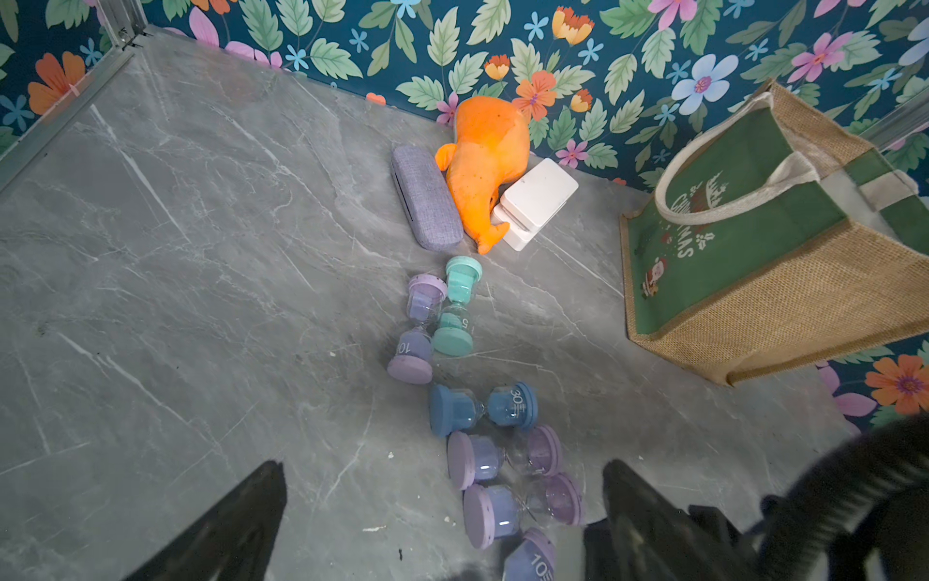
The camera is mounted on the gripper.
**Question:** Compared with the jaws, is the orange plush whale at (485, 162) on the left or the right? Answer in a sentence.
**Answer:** With respect to the fingers, the orange plush whale at (485, 162) is located on the right.

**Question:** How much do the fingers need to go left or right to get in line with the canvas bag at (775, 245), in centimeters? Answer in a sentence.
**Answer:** Relative to the jaws, the side-to-side position of the canvas bag at (775, 245) is 31.6 cm to the right.

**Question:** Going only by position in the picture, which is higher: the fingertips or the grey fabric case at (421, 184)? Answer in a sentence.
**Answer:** The grey fabric case at (421, 184) is higher in the picture.

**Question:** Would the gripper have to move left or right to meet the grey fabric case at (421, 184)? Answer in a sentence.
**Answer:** To grasp the grey fabric case at (421, 184), the jaws have to slide left.

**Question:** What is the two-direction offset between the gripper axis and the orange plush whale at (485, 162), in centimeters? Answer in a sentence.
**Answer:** In the gripper frame, pointing the fingers straight at the orange plush whale at (485, 162) calls for a shift of 4.8 cm to the right and 3.7 cm up.

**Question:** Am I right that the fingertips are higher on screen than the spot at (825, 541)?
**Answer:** Yes.

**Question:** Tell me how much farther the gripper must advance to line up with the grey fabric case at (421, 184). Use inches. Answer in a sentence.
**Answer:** To be level with the grey fabric case at (421, 184), the gripper must still advance 14.1 in.

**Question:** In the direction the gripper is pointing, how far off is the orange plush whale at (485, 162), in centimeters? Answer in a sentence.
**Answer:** The orange plush whale at (485, 162) lies ahead of the gripper tips, along the gripper axis, by 39.1 cm.

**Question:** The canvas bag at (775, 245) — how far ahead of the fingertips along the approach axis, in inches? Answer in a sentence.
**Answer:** Ignoring sideways offset, the canvas bag at (775, 245) is ahead of the fingertips along the gripper's pointing direction by 9.3 in.

